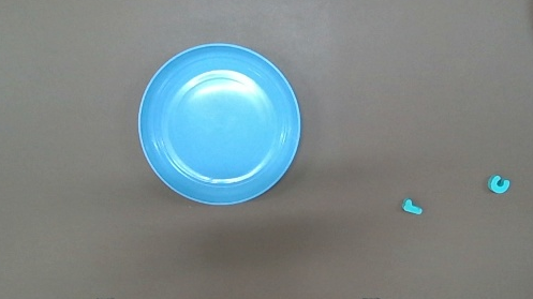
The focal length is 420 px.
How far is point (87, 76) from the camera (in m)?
0.518
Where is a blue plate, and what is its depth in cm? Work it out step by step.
Position in the image: (218, 109)
Opposite edges: (138, 124), (299, 124)
Size in the image = 299 - 138 = 161 px
Actual size ≈ 19.7 cm
Distance = focal length · actual size / size in the image = 420 · 19.7 / 161 = 51.4 cm
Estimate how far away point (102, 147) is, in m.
0.531
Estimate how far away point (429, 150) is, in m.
0.542
